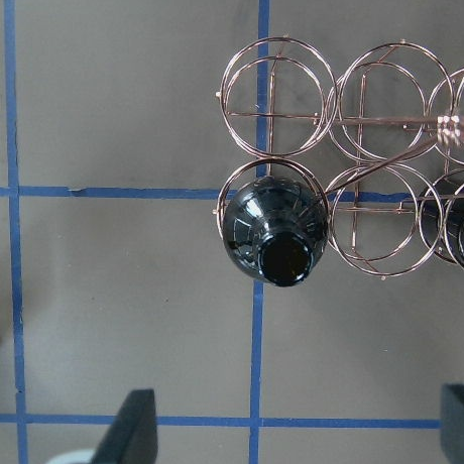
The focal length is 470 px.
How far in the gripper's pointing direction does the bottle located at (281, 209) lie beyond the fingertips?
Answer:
~13.6 cm
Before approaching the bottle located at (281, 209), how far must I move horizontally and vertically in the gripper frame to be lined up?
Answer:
right 0.1 cm, up 5.6 cm
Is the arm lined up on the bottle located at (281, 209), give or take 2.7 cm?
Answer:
no
